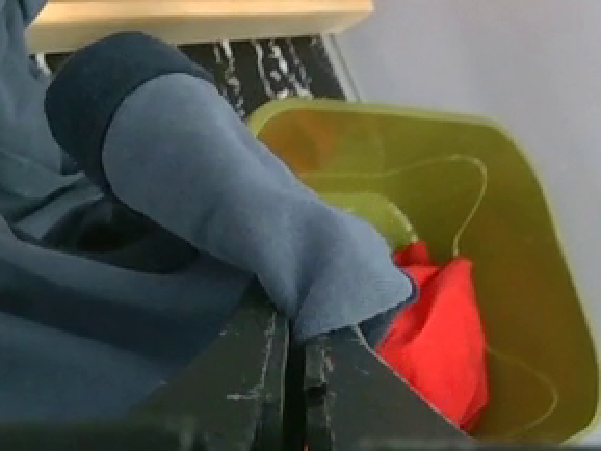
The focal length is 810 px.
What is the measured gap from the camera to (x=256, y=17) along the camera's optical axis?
0.729m

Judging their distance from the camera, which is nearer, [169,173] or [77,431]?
[77,431]

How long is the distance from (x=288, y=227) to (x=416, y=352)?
21.93 inches

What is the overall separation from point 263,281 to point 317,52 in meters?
0.752

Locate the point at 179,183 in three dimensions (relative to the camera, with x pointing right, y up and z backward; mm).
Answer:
(-20, 7, -136)

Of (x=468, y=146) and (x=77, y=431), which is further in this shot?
(x=468, y=146)

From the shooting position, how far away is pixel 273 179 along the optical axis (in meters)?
0.135

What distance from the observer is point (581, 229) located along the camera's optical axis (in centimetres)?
83.1

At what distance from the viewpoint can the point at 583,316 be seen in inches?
27.96

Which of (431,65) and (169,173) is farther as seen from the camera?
(431,65)

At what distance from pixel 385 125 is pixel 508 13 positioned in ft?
0.944

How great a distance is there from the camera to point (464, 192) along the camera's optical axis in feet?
2.524

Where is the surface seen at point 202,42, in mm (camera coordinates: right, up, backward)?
(-89, 167, -733)

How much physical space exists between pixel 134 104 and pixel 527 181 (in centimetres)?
64.2

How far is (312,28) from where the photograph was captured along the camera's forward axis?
0.837m

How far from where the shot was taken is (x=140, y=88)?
141mm

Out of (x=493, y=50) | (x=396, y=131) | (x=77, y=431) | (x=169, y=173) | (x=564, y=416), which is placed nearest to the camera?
(x=77, y=431)

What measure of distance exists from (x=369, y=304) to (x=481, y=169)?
649 millimetres

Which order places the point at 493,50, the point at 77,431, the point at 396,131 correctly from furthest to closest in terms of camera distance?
the point at 493,50 > the point at 396,131 > the point at 77,431

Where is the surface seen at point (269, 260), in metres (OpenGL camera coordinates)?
(-0.005, -0.005, -0.124)

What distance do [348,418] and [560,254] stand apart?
2.230ft

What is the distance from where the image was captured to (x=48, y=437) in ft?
0.113

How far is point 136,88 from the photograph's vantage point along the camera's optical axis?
141 mm
